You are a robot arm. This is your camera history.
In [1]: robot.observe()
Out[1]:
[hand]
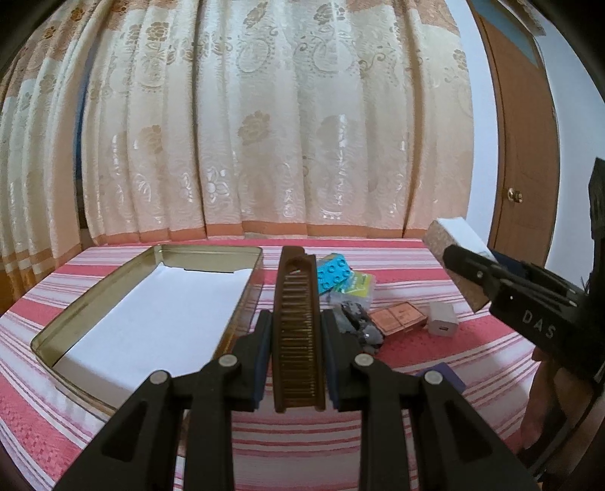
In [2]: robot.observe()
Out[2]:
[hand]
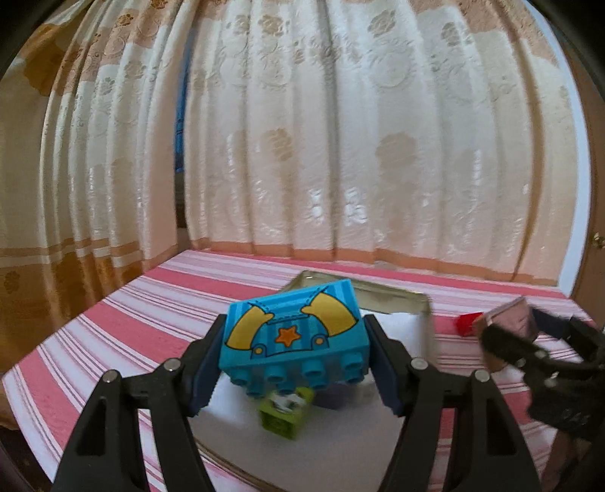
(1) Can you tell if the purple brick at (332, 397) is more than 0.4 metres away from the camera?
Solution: nope
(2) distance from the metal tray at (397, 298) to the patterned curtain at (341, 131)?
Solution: 0.317 metres
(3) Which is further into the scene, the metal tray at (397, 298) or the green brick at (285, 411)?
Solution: the metal tray
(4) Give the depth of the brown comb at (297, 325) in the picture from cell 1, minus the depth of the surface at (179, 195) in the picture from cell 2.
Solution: -0.439 metres
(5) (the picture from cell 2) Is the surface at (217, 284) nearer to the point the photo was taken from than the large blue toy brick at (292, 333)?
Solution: nope
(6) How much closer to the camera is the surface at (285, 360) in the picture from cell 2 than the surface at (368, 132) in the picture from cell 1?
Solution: 0.397 metres
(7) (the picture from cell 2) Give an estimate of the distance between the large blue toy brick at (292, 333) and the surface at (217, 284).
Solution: 0.351 metres
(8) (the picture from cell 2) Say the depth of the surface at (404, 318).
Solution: 0.301 metres
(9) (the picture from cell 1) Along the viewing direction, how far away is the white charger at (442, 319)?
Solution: 0.223 metres
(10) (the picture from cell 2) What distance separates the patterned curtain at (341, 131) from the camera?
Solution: 0.391 metres
